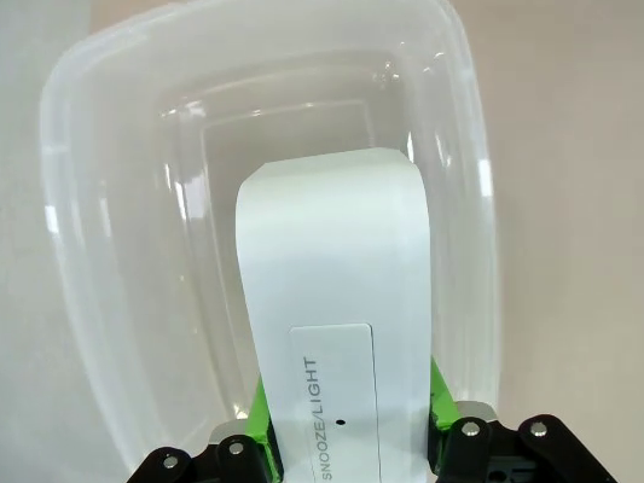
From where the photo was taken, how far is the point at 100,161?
22.3 cm

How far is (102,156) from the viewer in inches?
8.76

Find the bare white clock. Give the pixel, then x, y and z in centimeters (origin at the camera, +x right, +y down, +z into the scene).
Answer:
(335, 330), at (0.3, 2.2, 10.5)

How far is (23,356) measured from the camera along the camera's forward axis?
376mm

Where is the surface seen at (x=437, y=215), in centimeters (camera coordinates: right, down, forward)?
(7.2, -1.7, 26.6)

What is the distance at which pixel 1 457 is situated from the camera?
1.481ft

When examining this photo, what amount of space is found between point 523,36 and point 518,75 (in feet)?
0.09

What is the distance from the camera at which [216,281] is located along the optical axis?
0.30 meters

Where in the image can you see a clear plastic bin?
[94, 330]

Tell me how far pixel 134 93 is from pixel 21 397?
1.269 feet

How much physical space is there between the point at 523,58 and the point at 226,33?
176 millimetres

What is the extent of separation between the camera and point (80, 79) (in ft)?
0.62

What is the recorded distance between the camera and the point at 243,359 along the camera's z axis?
12.22 inches

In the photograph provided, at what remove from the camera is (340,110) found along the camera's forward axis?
0.26m

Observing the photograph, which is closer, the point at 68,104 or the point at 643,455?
the point at 68,104

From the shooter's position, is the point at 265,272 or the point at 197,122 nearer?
the point at 265,272

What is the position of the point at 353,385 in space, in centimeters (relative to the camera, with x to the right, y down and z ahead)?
(0.8, 3.8, 11.0)

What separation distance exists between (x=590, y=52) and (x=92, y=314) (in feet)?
1.11

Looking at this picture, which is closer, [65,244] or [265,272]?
[265,272]
